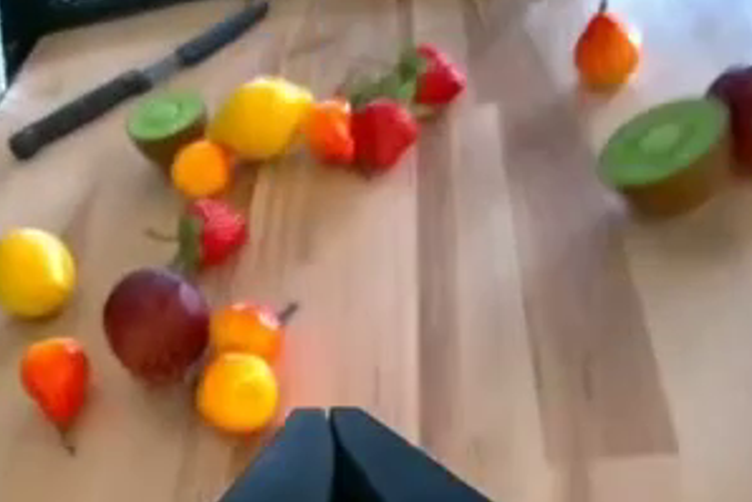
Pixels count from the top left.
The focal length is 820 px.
grip width for the small red fruit at (x=56, y=359): 2.7 cm.
the red strawberry at (x=382, y=122) width (real): 3.2 cm.
camera range to the maroon fruit at (x=157, y=316): 33.9 cm.
